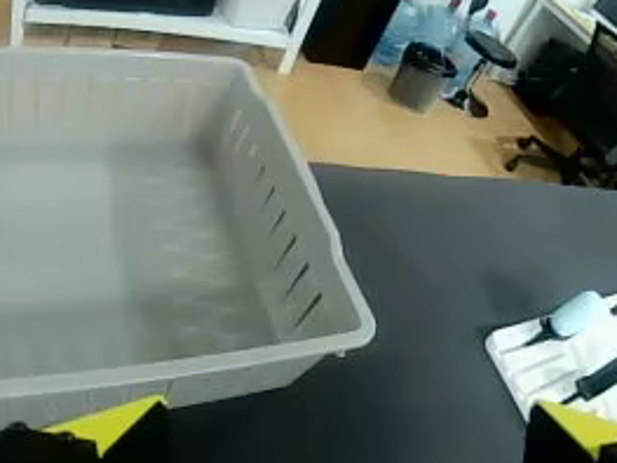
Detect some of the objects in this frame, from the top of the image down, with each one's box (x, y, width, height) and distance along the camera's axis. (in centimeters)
- white metal shelf: [26, 2, 263, 47], 179.8 cm
- black bag: [514, 38, 70, 77], 282.2 cm
- black trash can: [387, 42, 68, 71], 211.6 cm

